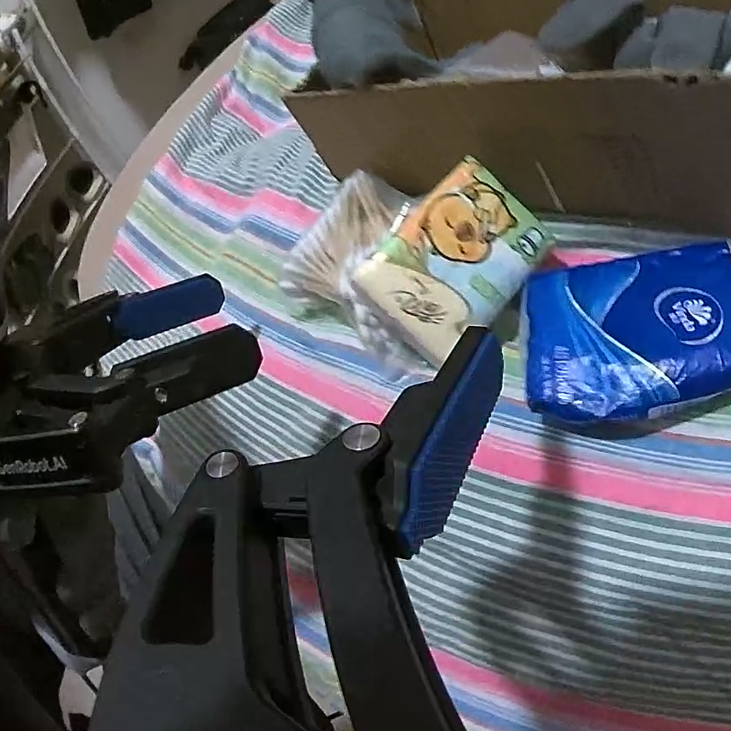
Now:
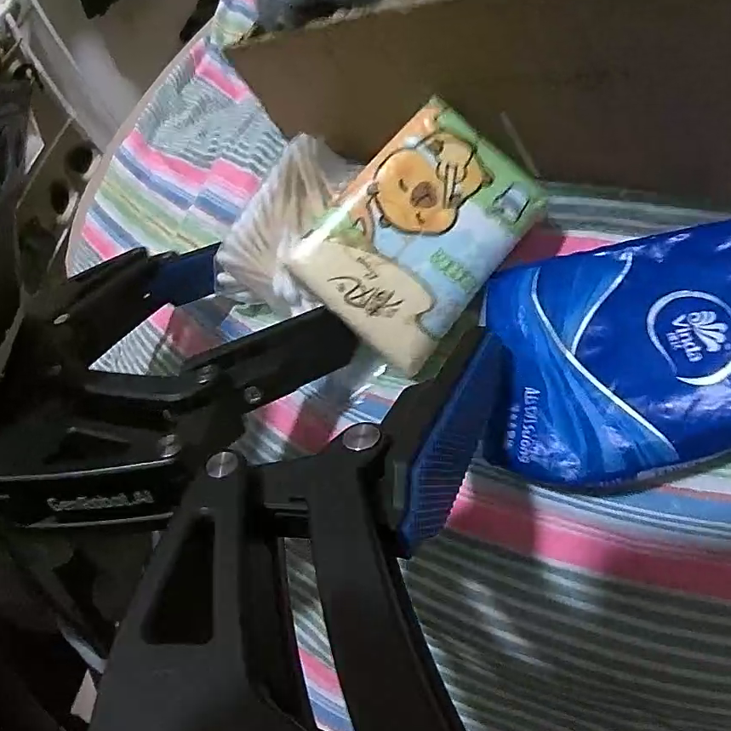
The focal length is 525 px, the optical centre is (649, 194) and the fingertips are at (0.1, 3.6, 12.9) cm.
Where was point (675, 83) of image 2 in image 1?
[670, 145]
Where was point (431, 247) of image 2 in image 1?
[470, 271]
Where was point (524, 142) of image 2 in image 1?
[552, 184]
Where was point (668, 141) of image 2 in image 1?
[665, 184]
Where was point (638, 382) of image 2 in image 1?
[649, 344]
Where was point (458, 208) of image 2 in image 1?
[491, 243]
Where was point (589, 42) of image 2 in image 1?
[608, 116]
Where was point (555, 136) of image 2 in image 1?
[576, 180]
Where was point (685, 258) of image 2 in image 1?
[679, 266]
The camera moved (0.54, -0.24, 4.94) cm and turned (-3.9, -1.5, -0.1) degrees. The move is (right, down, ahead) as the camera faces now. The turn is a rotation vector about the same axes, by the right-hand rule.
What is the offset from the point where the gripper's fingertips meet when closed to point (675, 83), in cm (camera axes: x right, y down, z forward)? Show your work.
Same point in image 1: (670, 145)
Lens distortion: small
Without the rotation = (670, 145) rotated by (3.9, 1.5, 0.1) degrees = (684, 109)
Parallax in y = 109 - 83 = 26 px
Pixels from centre = 109 - 194 = -85 px
Depth = (focal length * move down - pixels from centre * move ahead) / parallax = (525 * (-0.24) - (-85) * 4.94) / 26 = (-126 - (-419.9)) / 26 = 293.9 / 26 = 11.3 cm
Right of the camera = (x - centre x) * depth / focal length = (675 - 649) * 11.3 / 525 = 0.6 cm
Down from the camera = (y - centre y) * depth / focal length = (83 - 194) * 11.3 / 525 = -2.4 cm
From the fingertips = (right, down, depth) - fingertips = (0.6, -2.4, 11.3) - (0.1, 3.6, 12.9) = (0.5, -6.0, -1.6) cm
If I closed now, would that point be between the fingertips? no
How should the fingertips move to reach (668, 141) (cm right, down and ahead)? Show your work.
Same point in image 1: (665, 184)
Lens distortion: small
Without the rotation = (665, 184) rotated by (3.9, 1.5, 0.1) degrees = (679, 148)
Parallax in x = 679 - 668 = 11 px
Pixels from centre = 679 - 649 = 30 px
Depth = (focal length * move right - pixels from centre * move ahead) / parallax = (525 * 0.54 - 30 * 4.94) / 11 = (283.5 - 148.2) / 11 = 135.3 / 11 = 12.3 cm
Right of the camera = (x - centre x) * depth / focal length = (668 - 649) * 12.3 / 525 = 0.4 cm
Down from the camera = (y - centre y) * depth / focal length = (141 - 194) * 12.3 / 525 = -1.2 cm
From the fingertips = (right, down, depth) - fingertips = (0.4, -1.2, 12.3) - (0.1, 3.6, 12.9) = (0.3, -4.8, -0.6) cm
If I closed now, would that point be between the fingertips? no
